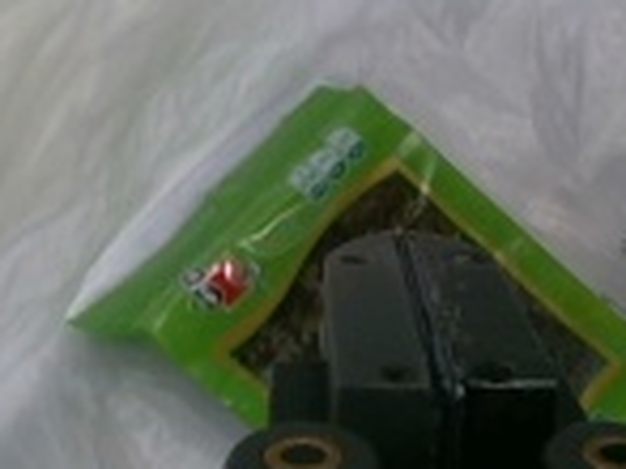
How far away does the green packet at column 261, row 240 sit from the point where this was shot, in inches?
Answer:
Approx. 10.2in.
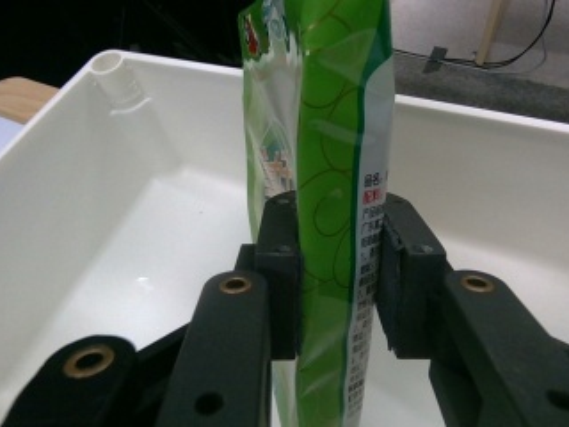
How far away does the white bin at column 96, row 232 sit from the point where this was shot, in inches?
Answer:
Approx. 9.3in.
